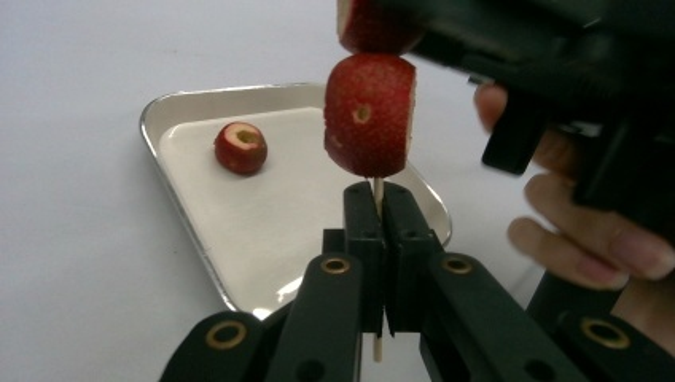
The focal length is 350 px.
What's the range from the camera to the point at (x=214, y=228)?
17.1 cm.
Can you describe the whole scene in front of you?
My dark gripper jaws are holding a thin wooden stick upright with red-skinned pieces of fruit on it. Behind it, a shallow metal tray with one more red piece sits on a pale surface. On the right, a person's hand is partly visible beside some dark equipment.
Compare the depth of the small metal tray at (x=150, y=120) and the thin wooden skewer at (x=378, y=191). Which is farther?
The small metal tray.
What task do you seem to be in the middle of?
I seem to be holding a stick while red-skinned pieces of fruit are put onto it.
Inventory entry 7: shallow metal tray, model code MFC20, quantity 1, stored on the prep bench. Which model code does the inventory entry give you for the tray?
The entry gives the model code as MFC20.
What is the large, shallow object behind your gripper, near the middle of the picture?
A shallow metal tray
What's the distance from my viewpoint to the point at (x=468, y=148)?
32.7 cm.
